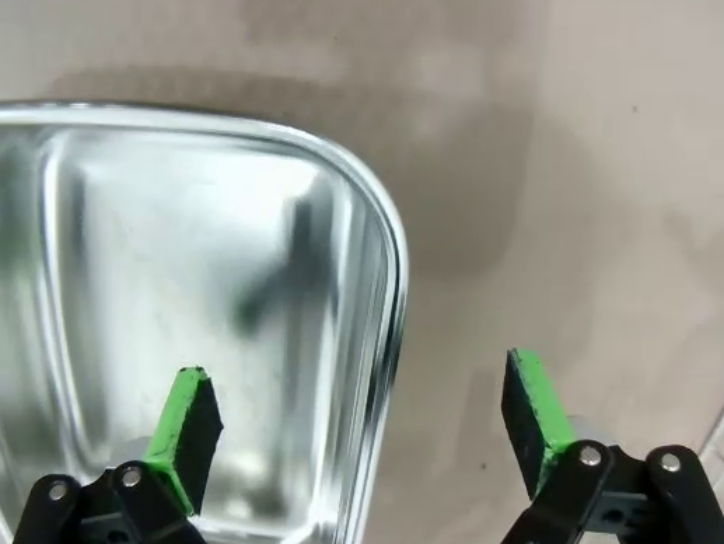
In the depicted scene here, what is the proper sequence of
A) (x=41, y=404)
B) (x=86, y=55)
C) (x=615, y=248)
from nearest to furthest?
1. (x=86, y=55)
2. (x=615, y=248)
3. (x=41, y=404)

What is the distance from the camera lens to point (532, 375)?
0.121 metres

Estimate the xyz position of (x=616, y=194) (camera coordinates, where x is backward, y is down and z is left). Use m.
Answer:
(-0.149, -0.025, -0.082)

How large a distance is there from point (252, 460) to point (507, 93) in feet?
0.523

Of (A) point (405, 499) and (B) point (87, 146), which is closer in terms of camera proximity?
(B) point (87, 146)

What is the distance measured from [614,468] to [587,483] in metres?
0.011

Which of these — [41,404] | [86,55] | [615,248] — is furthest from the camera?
[41,404]

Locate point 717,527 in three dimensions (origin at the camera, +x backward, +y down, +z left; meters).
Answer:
(-0.067, 0.046, -0.063)

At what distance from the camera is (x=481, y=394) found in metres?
0.176

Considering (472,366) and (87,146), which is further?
(472,366)

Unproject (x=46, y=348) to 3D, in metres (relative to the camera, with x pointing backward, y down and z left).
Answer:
(-0.172, 0.030, 0.123)

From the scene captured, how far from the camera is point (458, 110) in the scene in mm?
141

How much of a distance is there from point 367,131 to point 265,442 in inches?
4.68

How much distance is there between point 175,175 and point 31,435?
0.132 m

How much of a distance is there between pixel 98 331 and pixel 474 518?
0.171 metres

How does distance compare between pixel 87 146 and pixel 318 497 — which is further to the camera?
pixel 318 497

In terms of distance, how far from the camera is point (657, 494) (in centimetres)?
8.1

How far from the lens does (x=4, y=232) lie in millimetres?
149

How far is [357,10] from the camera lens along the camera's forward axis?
5.17 inches

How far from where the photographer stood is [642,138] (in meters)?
0.142

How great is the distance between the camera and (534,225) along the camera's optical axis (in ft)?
0.503

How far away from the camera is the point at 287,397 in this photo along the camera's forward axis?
6.94 inches

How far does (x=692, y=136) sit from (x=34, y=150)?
220 millimetres
